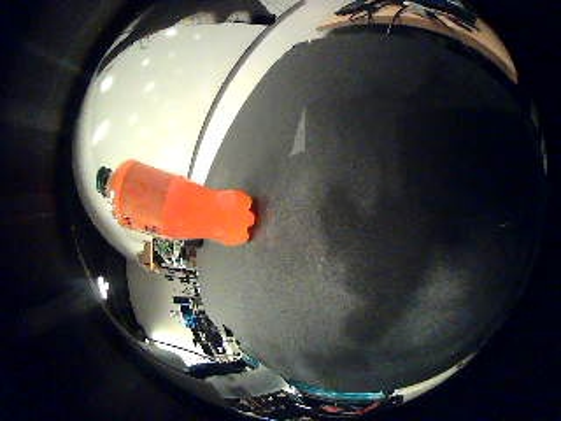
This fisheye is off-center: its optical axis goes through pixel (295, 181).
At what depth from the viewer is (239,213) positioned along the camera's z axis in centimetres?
13.8

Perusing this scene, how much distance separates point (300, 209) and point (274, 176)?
0.204ft

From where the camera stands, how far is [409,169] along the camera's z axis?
0.062m

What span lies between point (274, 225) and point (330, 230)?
0.066 m

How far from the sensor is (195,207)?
4.09 inches

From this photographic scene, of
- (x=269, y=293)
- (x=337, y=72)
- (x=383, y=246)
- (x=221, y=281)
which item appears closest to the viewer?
(x=383, y=246)

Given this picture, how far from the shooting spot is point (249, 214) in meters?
0.148

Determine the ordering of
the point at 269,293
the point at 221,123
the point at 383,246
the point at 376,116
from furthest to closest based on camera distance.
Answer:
the point at 221,123 → the point at 269,293 → the point at 376,116 → the point at 383,246

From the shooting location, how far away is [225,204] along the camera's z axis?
129 mm

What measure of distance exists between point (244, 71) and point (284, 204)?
2.385 ft

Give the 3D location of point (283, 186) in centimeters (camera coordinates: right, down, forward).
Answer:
(-2.3, 0.5, 13.6)

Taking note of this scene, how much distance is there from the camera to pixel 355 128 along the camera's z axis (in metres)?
0.095

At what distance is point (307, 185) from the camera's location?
113mm

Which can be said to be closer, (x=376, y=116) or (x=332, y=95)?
(x=376, y=116)

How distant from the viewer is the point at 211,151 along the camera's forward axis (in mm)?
756

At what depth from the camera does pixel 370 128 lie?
0.086 meters

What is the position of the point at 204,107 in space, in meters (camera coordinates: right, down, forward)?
(-0.548, -0.399, 0.544)

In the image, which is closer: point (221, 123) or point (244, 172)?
point (244, 172)

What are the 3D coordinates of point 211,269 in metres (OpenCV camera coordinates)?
(-0.277, 0.258, 0.289)

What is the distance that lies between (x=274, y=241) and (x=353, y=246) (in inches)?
3.16

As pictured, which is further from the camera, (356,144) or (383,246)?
(356,144)

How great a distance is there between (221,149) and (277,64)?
48.6cm

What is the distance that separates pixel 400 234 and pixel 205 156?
1040 millimetres
